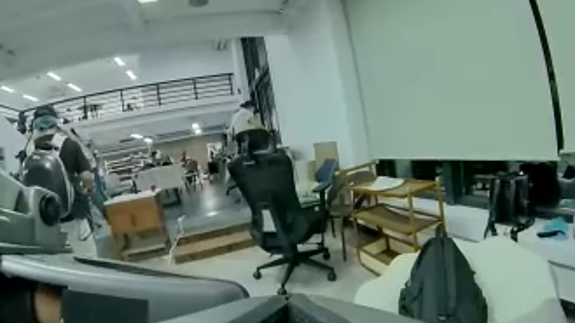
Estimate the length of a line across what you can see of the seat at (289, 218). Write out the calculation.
Real span: about 56.4 cm
Opposite edges: (250, 227), (326, 210)
Span in pixels = sqrt((326 - 250)^2 + (227 - 210)^2) = 78 px
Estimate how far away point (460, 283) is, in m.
0.84
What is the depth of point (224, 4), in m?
2.87
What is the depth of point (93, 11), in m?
2.19
